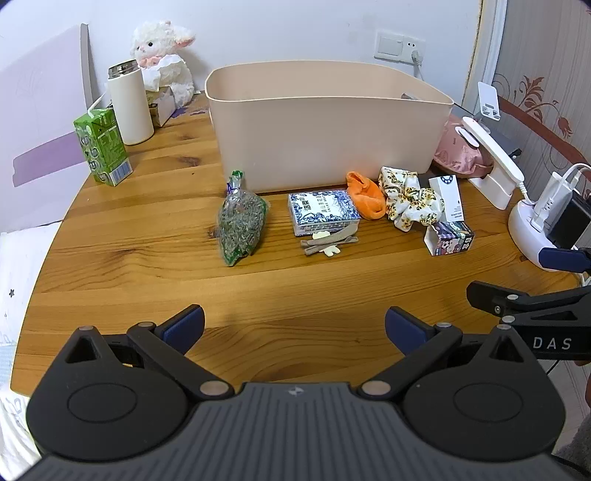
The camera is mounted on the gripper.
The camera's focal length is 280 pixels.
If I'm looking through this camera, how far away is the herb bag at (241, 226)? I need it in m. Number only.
0.238
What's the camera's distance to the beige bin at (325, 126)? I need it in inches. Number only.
9.9
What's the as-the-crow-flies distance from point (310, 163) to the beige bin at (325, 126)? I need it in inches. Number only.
1.8
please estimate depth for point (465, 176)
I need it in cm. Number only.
34.6
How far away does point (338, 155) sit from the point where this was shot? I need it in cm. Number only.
28.4
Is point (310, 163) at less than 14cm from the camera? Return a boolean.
False
